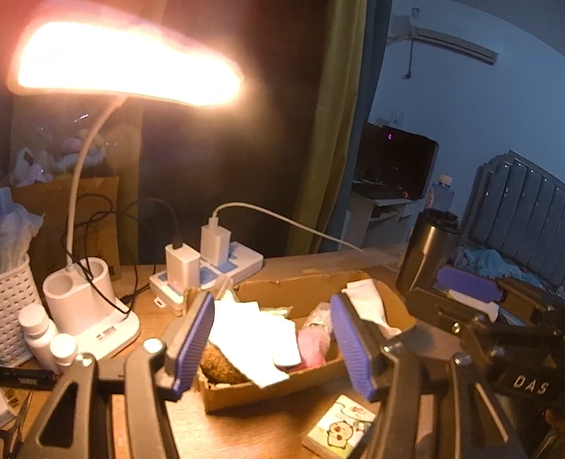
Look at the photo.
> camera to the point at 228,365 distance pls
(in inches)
Along the camera's viewing axis, the point at 228,365 is 7.3 in out.
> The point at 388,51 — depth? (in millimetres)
From where the picture was taken, the point at 388,51 is about 1642 mm away.
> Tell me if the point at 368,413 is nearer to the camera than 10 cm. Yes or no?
no
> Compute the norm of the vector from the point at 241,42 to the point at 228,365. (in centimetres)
The distance separating the point at 241,42 and the point at 228,365 is roughly 87.4 cm.
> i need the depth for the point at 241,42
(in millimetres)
The point at 241,42 has a depth from the camera of 650 mm.
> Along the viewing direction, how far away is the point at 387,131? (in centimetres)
The point at 387,131 has a depth from the camera of 166.7 cm.
